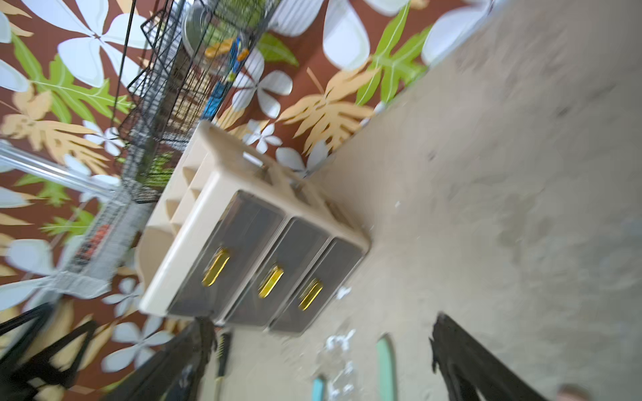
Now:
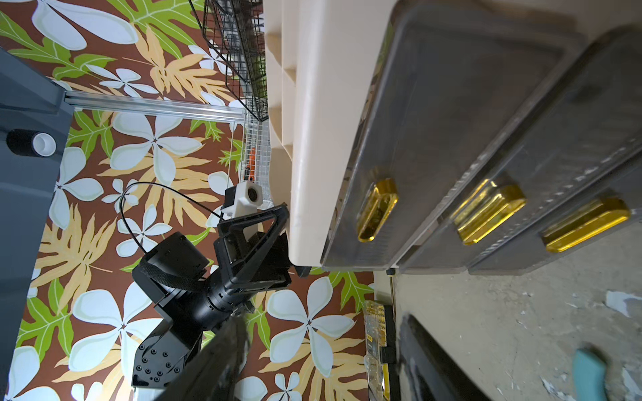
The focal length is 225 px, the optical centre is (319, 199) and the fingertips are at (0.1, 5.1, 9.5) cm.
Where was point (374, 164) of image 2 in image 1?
[221, 240]
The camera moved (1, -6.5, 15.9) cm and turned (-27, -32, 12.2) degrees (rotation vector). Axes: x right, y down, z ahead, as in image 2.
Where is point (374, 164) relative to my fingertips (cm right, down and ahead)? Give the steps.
In image 1: (221, 240)
Lens distortion: small, but non-square pixels can throw off triangulation
Depth ≈ 10.9 cm
Right of the camera = (x - centre x) × depth / focal length = (374 - 319) × 10.9 / 225 = 2.7 cm
Down from the camera = (y - centre y) × depth / focal length = (164 - 199) × 10.9 / 225 = -1.7 cm
From the fingertips = (right, down, depth) - fingertips = (2.7, -1.7, 10.9) - (0.1, 5.1, 9.5) = (2.6, -6.8, 1.4) cm
Would the fingertips close on that exact spot? no
